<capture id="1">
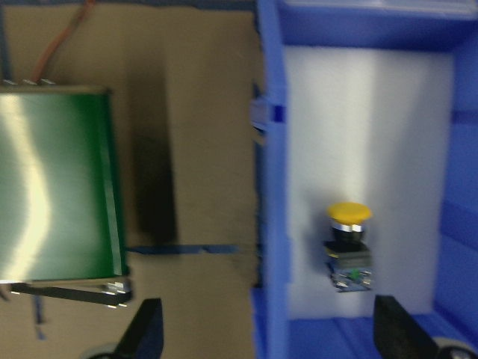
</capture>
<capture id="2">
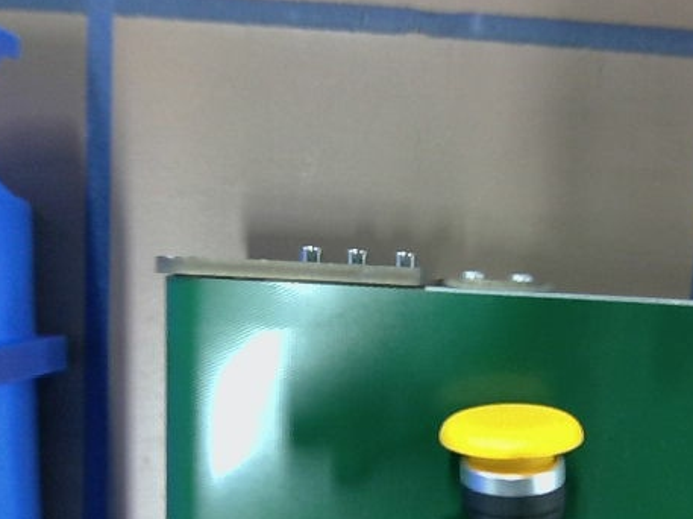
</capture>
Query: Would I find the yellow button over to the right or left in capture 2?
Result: Right
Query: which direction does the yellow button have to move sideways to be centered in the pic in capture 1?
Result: Left
